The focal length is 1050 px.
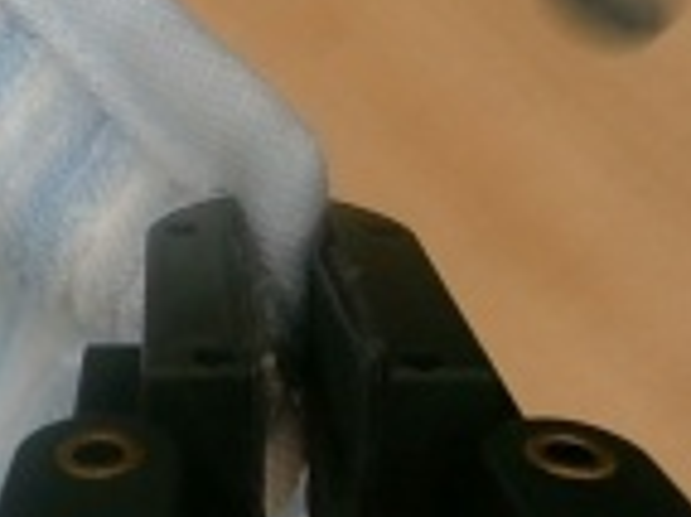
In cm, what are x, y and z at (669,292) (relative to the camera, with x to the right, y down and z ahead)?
(9.7, 1.0, 34.2)

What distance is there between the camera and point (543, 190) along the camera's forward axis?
345 millimetres

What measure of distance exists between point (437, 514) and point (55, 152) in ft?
0.32

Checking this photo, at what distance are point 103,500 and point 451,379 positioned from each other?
0.091ft

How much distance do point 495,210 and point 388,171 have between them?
35 millimetres

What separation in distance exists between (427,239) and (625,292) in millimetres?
63

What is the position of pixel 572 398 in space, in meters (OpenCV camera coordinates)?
(0.063, 0.040, 0.318)

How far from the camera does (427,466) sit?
8.1 centimetres

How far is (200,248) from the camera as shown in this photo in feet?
0.33

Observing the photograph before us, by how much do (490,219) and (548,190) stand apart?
24 millimetres

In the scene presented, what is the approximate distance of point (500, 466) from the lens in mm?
76

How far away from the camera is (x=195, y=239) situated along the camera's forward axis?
0.338 feet

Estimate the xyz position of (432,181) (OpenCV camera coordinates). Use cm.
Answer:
(2.5, -2.4, 33.5)

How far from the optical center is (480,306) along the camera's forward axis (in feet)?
1.05

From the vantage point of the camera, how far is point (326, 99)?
0.34m

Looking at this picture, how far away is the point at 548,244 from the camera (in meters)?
0.34

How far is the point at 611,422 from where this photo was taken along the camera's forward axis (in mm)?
318
